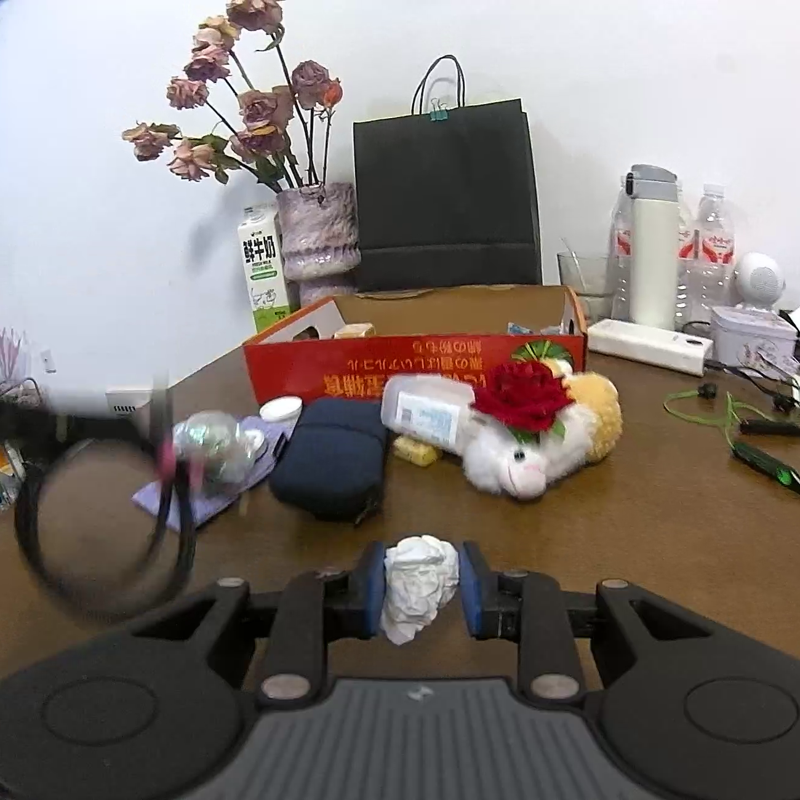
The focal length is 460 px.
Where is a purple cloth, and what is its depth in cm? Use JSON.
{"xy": [206, 492], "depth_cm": 30.8}
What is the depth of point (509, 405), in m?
0.262
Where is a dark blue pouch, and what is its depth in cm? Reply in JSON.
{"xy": [332, 459], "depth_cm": 29.2}
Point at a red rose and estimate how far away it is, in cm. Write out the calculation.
Location: (520, 394)
Opposite edges: (491, 369), (553, 423)
Apparent size = √((553 − 491)² + (423 − 369)²) = 82 px
True size ≈ 5.0 cm
Depth = focal length × true size ÷ apparent size = 460 × 5.0 ÷ 82 = 28.0 cm
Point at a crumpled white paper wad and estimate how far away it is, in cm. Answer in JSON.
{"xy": [420, 584], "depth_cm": 12.1}
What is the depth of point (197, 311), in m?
0.911
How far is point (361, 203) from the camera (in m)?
0.588
